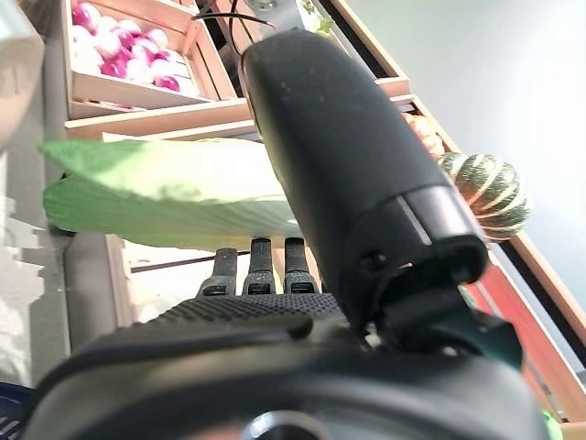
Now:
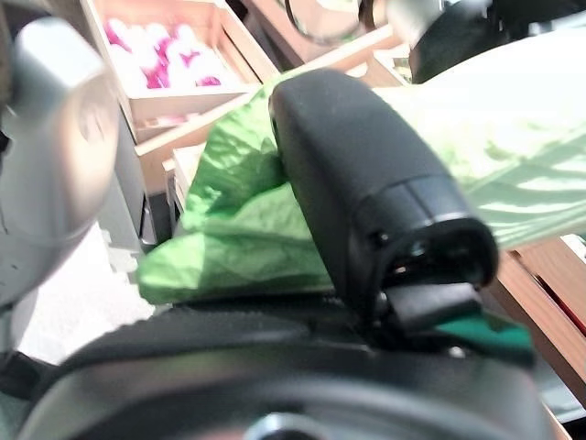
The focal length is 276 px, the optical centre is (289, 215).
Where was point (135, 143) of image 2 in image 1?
[69, 117]
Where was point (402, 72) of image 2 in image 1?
hidden
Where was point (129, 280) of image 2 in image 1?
[21, 257]
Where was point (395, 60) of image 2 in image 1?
hidden
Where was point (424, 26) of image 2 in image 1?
hidden
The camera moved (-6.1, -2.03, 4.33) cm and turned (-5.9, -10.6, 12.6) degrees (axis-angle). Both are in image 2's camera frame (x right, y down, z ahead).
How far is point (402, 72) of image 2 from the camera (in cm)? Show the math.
In image 1: hidden, so can't triangulate
Estimated depth ≈ 55.4 cm
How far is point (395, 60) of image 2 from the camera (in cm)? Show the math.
In image 1: hidden, so can't triangulate
Estimated depth ≈ 57.0 cm
